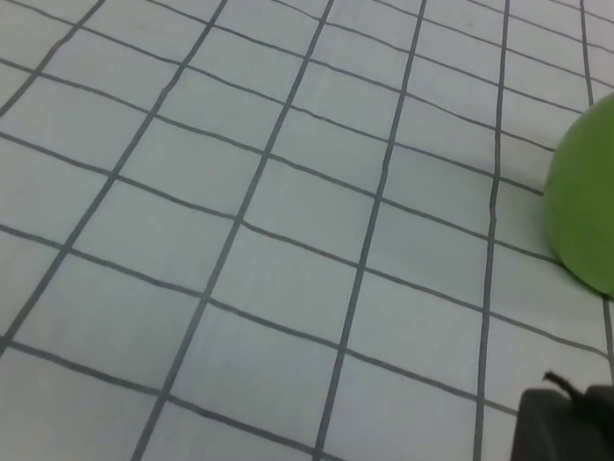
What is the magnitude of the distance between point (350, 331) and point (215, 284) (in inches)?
1.90

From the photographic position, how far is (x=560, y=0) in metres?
0.501

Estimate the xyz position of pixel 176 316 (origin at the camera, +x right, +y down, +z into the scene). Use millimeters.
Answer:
(-42, 28, 251)

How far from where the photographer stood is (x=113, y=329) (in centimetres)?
24.1

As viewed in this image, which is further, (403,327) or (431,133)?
(431,133)

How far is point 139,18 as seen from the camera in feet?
1.177

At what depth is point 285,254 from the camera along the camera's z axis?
0.284 m

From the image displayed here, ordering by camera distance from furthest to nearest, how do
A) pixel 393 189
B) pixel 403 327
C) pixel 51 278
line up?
pixel 393 189, pixel 403 327, pixel 51 278

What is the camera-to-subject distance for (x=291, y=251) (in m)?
0.286

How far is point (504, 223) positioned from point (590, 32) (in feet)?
0.676

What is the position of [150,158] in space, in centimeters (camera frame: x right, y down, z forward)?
(-5.9, -2.7, 29.7)

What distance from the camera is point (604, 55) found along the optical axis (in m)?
0.466

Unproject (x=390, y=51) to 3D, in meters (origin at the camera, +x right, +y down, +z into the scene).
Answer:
(0.042, -0.090, 0.403)

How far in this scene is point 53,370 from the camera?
0.741 feet

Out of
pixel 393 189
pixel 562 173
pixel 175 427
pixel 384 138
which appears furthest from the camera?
pixel 384 138

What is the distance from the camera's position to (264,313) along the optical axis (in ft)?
0.861

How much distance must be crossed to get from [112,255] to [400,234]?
112 millimetres

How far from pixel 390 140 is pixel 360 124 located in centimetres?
1.5

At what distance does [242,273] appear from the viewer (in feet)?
0.891

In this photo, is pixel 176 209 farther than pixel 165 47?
No

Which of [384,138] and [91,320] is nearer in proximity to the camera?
[91,320]

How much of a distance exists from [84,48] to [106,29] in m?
0.019
